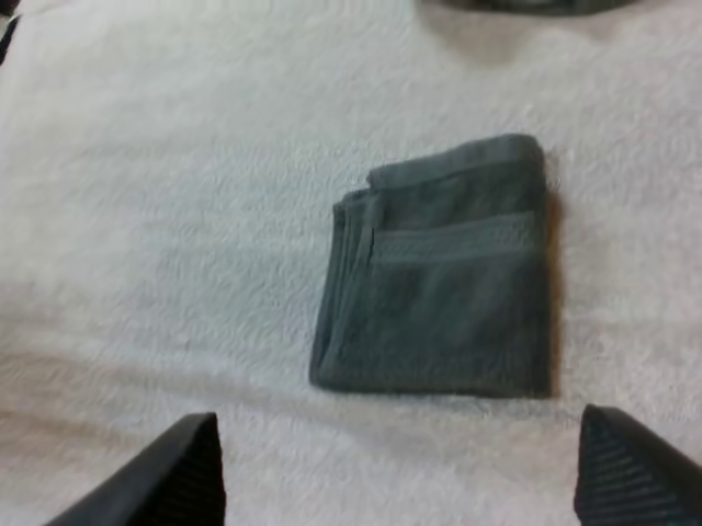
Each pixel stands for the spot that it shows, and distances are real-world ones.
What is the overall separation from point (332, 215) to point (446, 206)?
8.9 centimetres

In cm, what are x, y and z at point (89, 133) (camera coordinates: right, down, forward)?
(-22.4, -11.6, 55.8)

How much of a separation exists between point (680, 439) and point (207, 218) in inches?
12.85

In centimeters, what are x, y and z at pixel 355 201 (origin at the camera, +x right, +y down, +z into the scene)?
(-0.2, -4.3, 39.8)

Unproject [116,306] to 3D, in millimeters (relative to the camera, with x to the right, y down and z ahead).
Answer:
(-178, 24, 493)

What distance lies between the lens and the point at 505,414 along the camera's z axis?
346 mm

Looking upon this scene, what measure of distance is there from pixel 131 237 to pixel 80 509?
45.2 centimetres

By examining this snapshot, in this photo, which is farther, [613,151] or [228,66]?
[228,66]

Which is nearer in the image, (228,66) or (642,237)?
(642,237)

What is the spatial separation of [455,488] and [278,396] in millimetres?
122

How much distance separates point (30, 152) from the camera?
59.0 centimetres

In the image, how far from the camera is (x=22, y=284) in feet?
1.80

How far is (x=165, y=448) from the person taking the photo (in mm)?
95

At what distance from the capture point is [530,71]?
1.295 feet

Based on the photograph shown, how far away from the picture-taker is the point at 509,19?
1.320ft

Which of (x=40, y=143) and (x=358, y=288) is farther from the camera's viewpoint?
(x=40, y=143)

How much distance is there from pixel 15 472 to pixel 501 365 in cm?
37.6

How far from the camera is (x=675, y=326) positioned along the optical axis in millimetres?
317

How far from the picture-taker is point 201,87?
1.675ft

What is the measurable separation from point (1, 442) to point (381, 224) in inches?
13.64

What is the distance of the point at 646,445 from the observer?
9.2cm
